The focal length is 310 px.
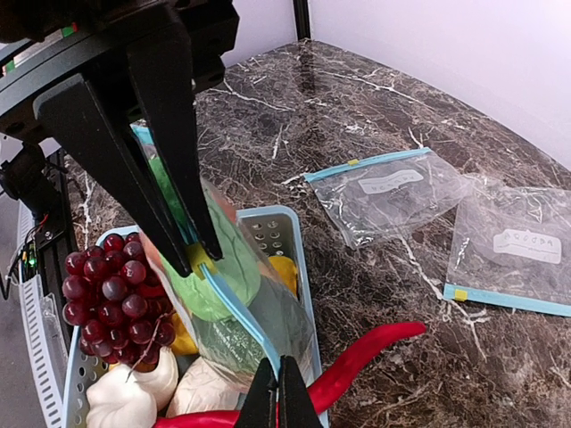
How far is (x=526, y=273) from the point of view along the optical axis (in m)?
0.272

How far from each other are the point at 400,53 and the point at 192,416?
28.61 inches

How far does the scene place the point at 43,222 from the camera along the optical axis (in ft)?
1.361

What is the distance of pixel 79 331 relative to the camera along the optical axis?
21.8cm

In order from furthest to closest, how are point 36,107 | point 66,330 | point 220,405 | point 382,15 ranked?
point 382,15, point 66,330, point 220,405, point 36,107

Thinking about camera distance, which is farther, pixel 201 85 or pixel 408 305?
pixel 408 305

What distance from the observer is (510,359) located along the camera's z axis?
8.83 inches

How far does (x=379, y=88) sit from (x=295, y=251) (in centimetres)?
44.0

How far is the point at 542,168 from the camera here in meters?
0.370

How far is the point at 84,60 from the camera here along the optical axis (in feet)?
0.227

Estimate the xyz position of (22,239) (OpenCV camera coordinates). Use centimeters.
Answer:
(-45.4, 4.4, 41.3)

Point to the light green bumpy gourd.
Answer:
(225, 259)

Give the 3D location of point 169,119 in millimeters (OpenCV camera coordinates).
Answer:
(-33, -29, 85)

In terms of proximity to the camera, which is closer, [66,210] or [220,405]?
[220,405]

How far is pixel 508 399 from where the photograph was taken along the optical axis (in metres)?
0.201

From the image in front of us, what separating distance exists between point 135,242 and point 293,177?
236 mm

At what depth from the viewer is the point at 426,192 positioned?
34.0cm

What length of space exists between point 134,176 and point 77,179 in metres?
0.533
